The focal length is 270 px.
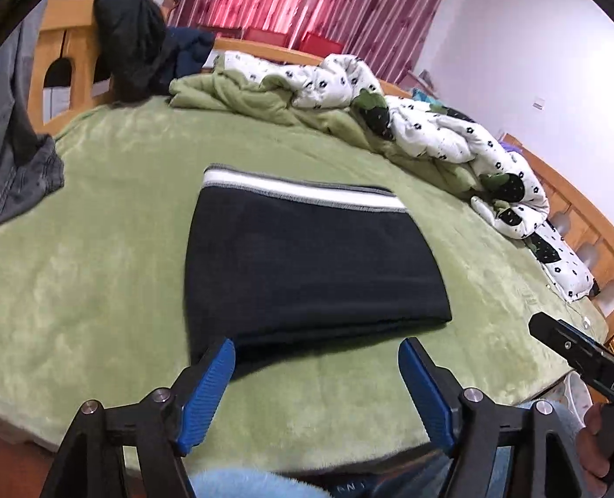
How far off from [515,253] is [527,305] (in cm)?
32.2

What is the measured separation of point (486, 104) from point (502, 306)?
6.252 ft

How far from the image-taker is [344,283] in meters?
0.278

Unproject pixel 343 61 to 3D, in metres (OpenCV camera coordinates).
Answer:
(0.119, -0.665, 0.774)

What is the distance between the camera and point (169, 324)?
0.726 ft

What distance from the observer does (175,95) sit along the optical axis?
710 millimetres

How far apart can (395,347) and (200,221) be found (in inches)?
10.70

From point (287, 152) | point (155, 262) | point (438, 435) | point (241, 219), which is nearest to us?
point (438, 435)

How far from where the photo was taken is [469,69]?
164.1 centimetres

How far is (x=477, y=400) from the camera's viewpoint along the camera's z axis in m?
0.062

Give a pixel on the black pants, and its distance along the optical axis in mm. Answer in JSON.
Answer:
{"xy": [308, 269], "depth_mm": 281}

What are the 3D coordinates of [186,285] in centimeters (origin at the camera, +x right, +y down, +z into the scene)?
(-11.4, 3.3, 23.6)

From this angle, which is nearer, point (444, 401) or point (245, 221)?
point (444, 401)

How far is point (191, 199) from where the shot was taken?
1.241 ft

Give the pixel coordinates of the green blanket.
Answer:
(80, 282)

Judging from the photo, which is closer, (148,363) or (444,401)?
(444,401)

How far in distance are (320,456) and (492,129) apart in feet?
6.936

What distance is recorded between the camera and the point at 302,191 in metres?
0.380

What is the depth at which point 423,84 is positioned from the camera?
1867 millimetres
